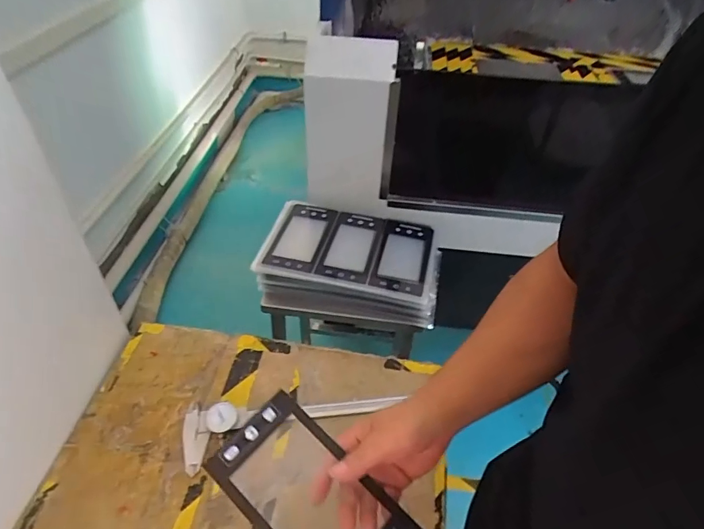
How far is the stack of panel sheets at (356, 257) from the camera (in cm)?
90.8
